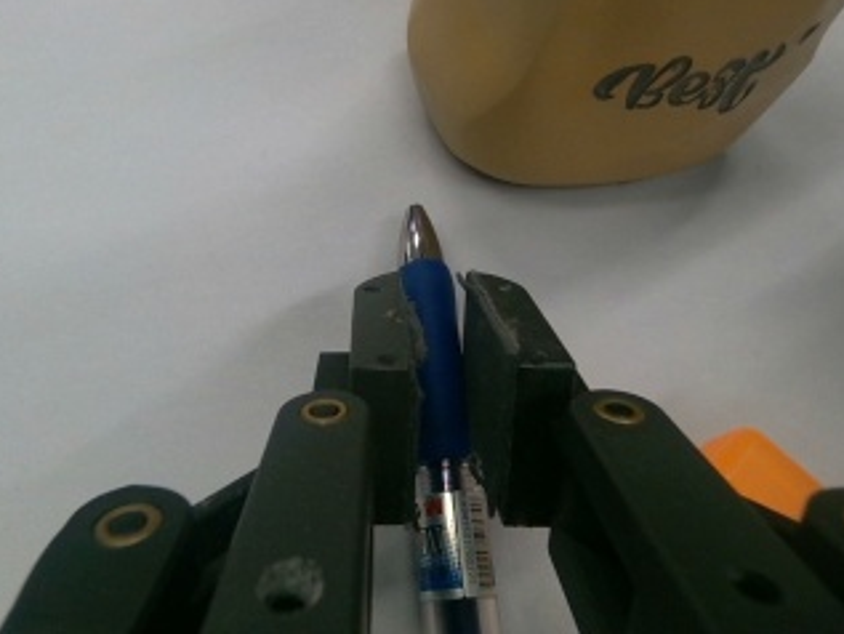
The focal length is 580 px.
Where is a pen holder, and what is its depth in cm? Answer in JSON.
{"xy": [589, 89], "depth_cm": 10.5}
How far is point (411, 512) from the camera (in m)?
0.076
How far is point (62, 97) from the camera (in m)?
0.144
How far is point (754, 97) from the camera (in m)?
0.112
